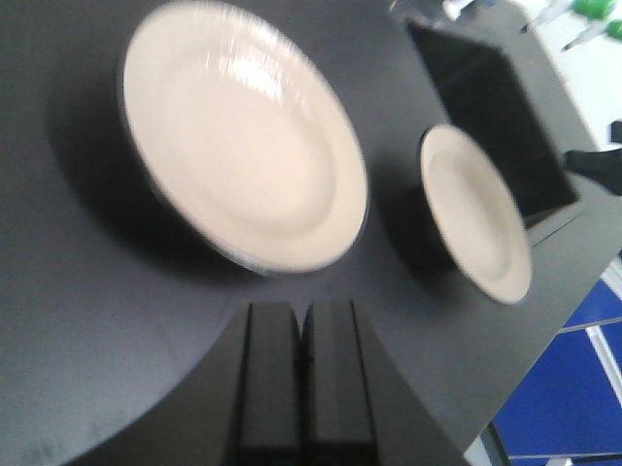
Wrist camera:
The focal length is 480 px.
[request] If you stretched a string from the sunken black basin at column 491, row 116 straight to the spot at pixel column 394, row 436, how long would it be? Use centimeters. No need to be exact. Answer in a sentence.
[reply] It comes to 117 centimeters.
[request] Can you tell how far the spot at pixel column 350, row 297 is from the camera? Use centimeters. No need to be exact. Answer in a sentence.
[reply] The spot at pixel column 350, row 297 sits about 43 centimeters away.
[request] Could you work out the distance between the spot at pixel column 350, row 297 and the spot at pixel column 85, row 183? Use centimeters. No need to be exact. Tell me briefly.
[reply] Straight line: 24 centimeters.
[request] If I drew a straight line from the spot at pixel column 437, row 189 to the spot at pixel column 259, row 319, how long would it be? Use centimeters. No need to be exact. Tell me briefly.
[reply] ~47 centimeters
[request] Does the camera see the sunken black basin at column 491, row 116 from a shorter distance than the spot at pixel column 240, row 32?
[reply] no
